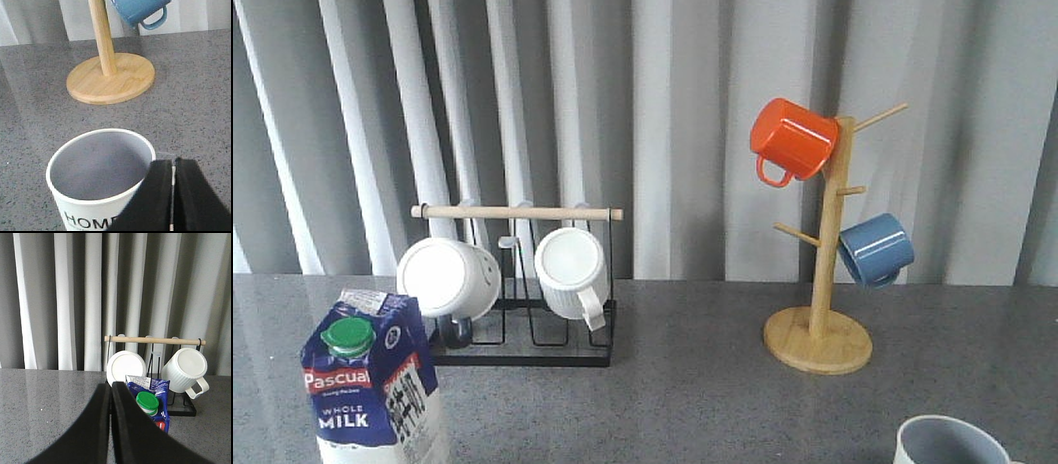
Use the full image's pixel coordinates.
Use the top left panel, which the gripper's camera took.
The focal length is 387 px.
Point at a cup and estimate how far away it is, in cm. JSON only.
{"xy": [95, 185], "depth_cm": 35.2}
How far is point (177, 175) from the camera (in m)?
0.102
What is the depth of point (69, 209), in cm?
27.7
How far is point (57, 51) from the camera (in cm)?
68.4
